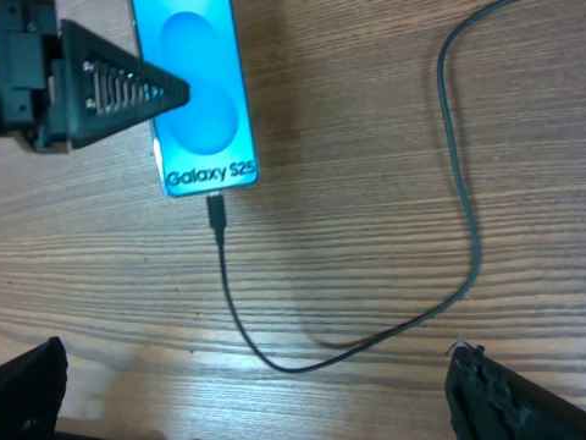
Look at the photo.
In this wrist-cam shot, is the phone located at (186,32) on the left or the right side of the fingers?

Left

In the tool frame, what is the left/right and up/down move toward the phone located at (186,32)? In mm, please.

Left by 49 millimetres, up by 75 millimetres

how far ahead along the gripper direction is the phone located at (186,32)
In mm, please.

220 millimetres

